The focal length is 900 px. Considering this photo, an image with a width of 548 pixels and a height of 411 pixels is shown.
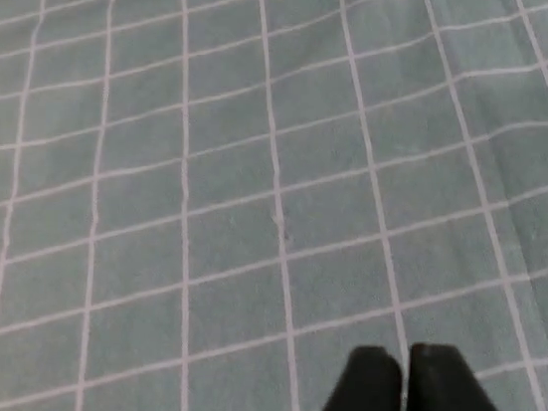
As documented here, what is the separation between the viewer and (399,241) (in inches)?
15.55

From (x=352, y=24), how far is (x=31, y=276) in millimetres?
209

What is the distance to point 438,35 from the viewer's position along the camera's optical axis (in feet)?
1.505

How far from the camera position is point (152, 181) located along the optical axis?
0.469 metres

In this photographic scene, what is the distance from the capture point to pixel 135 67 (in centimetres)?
52.9

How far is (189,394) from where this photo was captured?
1.270 feet

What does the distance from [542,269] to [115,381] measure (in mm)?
190

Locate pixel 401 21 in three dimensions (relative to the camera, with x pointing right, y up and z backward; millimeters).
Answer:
(68, 99, -475)

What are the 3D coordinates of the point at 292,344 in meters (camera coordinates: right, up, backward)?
(0.008, -0.059, -0.383)

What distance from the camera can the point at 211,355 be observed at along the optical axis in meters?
0.395

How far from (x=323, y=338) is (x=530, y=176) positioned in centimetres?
11.6

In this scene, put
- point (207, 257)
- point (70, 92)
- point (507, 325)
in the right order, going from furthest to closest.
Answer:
point (70, 92) > point (207, 257) > point (507, 325)

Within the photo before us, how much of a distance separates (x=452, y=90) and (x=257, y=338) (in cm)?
15.4

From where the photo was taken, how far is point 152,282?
430mm

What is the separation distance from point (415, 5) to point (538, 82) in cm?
9.2

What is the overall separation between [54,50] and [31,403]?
0.777 feet

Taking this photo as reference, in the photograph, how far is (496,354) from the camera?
1.139 feet

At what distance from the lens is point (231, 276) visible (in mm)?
416

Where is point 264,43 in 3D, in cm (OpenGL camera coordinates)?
(-0.5, 9.1, -50.5)

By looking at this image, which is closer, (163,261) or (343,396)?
(343,396)

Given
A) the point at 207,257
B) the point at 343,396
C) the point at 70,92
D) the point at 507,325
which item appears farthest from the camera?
the point at 70,92

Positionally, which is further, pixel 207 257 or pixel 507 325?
pixel 207 257
